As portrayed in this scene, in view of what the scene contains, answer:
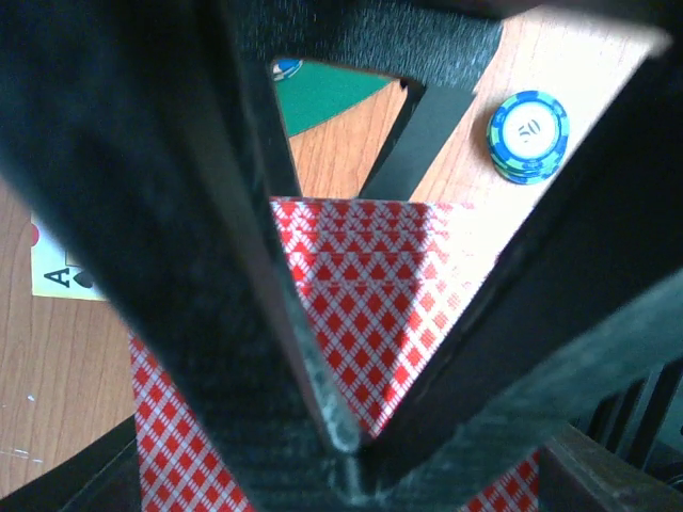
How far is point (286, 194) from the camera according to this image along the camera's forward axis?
102mm

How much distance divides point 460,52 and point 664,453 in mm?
271

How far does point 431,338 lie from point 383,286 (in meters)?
0.011

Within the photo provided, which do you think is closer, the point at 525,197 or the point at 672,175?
the point at 672,175

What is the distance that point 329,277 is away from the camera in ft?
0.203

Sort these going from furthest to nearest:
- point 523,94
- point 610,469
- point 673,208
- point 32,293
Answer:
point 32,293
point 523,94
point 610,469
point 673,208

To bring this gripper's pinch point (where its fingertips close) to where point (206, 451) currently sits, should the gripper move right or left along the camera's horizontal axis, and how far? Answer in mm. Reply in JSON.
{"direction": "left", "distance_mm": 21}

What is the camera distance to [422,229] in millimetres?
62

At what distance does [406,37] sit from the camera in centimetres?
9.2

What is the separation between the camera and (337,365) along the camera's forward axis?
6.3 centimetres

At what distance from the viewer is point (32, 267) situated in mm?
216

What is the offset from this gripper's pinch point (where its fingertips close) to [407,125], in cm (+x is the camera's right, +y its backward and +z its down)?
(1.6, -0.4, -6.6)

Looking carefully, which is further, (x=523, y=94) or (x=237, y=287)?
(x=523, y=94)

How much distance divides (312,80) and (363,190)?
5.41 inches

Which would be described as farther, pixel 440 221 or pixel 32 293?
pixel 32 293

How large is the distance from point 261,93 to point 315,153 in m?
0.136

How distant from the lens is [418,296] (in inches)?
2.46

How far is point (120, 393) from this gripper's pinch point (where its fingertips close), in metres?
0.205

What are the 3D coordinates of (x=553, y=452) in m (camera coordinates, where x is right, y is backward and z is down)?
(0.033, -0.063, 0.029)

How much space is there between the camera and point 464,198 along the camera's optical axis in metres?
0.230

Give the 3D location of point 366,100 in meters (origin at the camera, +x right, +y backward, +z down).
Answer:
(0.016, -0.224, -0.084)

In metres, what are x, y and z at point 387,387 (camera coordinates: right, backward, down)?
(0.008, -0.063, 0.020)

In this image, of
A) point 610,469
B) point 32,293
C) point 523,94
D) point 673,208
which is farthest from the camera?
point 32,293

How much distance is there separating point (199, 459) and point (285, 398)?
0.123 feet

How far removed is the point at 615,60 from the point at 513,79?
2.14 inches

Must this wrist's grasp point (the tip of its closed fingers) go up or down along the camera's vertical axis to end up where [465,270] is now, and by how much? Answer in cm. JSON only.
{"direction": "up", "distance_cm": 3.2}

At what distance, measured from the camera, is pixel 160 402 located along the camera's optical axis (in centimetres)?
6.4
